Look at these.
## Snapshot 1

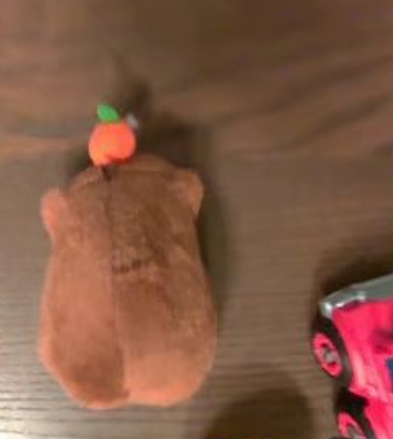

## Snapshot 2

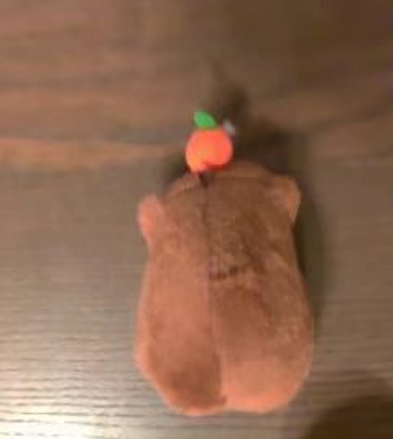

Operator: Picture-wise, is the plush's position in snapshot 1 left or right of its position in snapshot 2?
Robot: left
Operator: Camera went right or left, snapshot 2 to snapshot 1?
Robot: right
